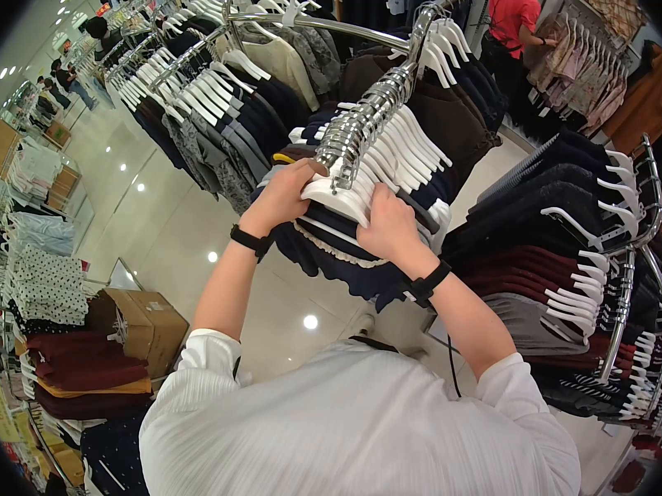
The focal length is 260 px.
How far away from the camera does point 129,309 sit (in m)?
1.072

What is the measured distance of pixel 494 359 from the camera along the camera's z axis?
0.300 m

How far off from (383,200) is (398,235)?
6.2cm

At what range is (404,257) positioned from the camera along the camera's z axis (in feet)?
1.231

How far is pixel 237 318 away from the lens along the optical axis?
37.5cm

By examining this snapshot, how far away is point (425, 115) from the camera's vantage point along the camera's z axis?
485 mm

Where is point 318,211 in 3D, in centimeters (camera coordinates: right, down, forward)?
(-2.3, -6.8, 47.3)

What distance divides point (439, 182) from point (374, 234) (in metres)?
0.236

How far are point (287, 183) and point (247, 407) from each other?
1.075 ft

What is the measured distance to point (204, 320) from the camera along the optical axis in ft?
1.147

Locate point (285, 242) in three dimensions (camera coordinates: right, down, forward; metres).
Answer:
(-0.116, -0.014, 0.648)

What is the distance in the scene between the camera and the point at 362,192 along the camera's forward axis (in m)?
0.397

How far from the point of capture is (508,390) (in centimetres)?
22.8

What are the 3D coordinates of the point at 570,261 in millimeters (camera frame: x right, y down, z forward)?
(564, 33, 397)

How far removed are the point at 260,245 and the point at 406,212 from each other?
24.4 cm

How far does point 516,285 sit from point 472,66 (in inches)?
20.74

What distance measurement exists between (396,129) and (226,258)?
391mm

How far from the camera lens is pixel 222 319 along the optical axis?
0.349 meters
